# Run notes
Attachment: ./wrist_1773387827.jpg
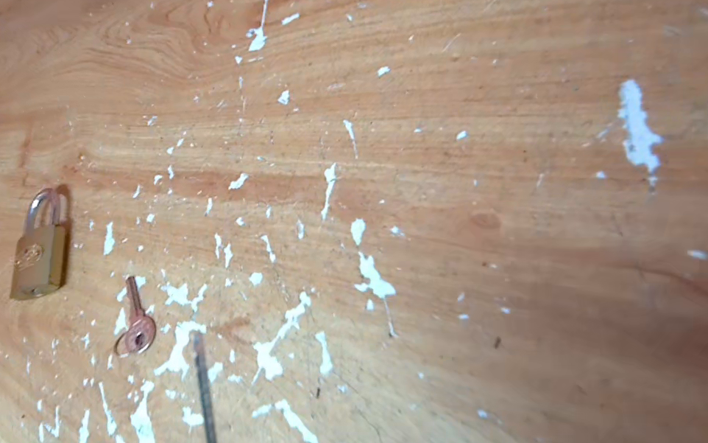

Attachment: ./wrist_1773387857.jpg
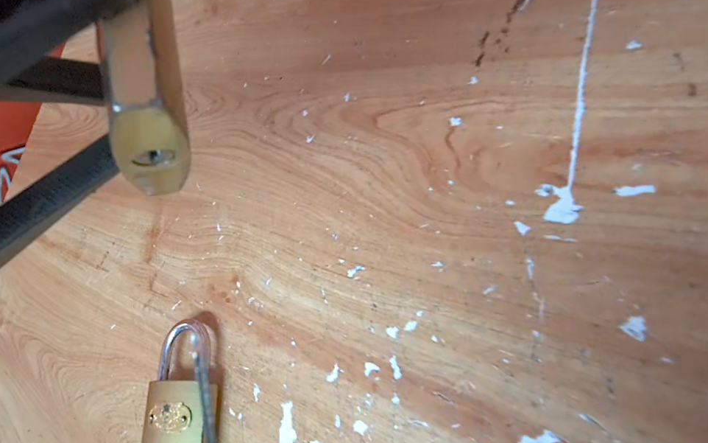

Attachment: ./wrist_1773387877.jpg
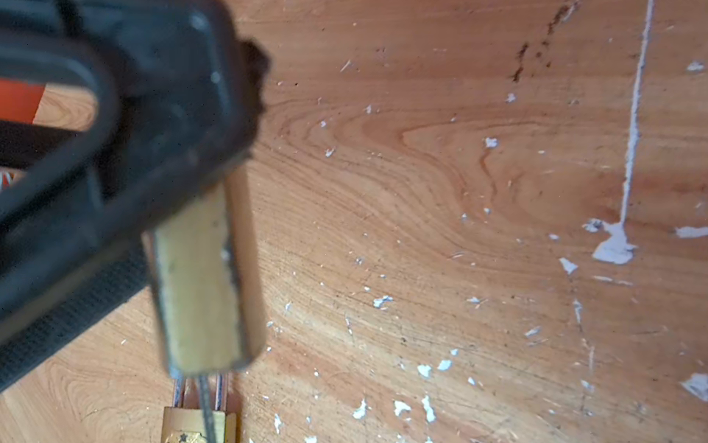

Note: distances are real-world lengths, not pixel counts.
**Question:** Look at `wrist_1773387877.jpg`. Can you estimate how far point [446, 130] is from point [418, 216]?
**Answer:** Around 3.8 centimeters

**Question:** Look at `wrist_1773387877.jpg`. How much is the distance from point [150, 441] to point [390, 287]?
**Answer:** Around 17.2 centimeters

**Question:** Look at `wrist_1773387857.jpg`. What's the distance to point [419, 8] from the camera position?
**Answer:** Around 27.0 centimeters

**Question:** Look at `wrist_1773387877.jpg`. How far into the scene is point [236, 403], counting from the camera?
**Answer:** Around 25.0 centimeters

